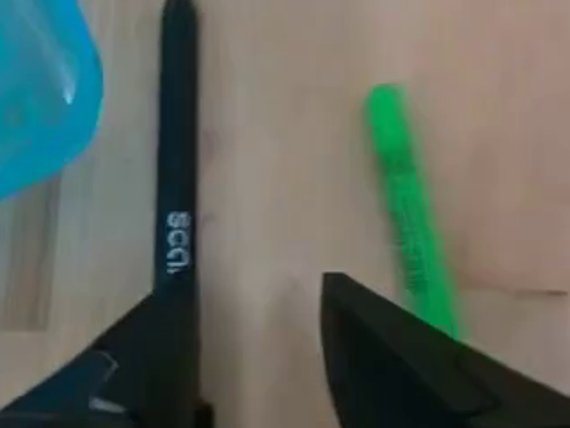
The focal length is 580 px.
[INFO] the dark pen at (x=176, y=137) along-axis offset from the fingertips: 4 centimeters
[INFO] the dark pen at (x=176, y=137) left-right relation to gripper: left
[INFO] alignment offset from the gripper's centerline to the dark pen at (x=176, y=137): left: 2 centimeters, up: 2 centimeters
